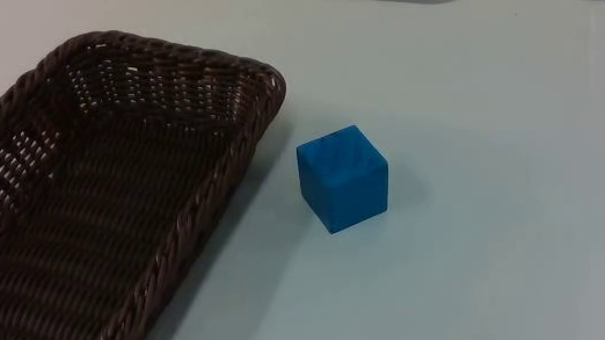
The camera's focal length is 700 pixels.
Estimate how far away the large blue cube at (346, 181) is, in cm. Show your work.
Real span ≈ 6.7 cm
Endpoints: (326, 135), (363, 221)
Span in the image = √((363 - 326)² + (221 - 135)²) = 94 px
Distance = focal length · real span / span in the image = 700 · 6.7 / 94 = 49.9 cm
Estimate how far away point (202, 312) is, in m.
0.47
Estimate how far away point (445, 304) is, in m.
0.47
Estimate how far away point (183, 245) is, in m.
0.42
